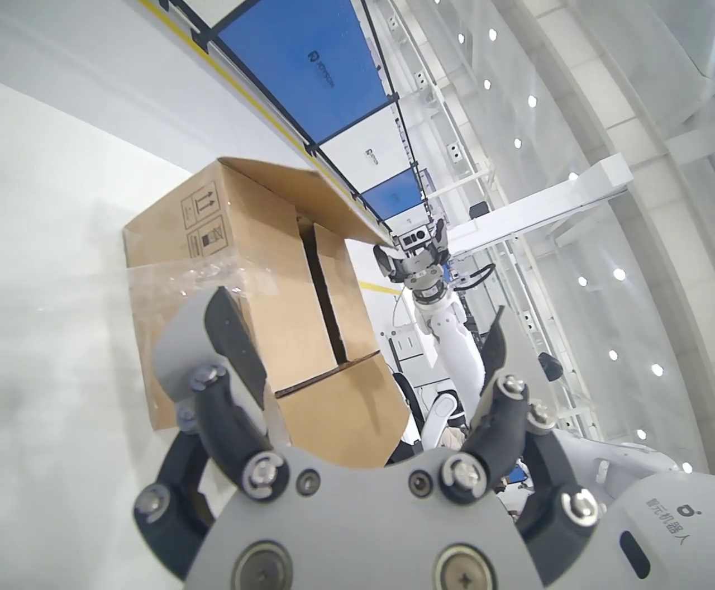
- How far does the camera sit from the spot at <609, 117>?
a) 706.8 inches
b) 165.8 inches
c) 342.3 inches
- b
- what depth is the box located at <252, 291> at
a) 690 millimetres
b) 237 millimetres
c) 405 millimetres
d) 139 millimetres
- b
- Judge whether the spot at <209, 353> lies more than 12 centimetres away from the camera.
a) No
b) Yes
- a
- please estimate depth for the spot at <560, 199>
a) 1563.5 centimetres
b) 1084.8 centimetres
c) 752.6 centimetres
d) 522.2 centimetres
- d
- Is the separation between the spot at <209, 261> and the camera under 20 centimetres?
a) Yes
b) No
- b
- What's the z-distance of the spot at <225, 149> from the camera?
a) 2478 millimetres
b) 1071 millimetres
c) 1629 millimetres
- c
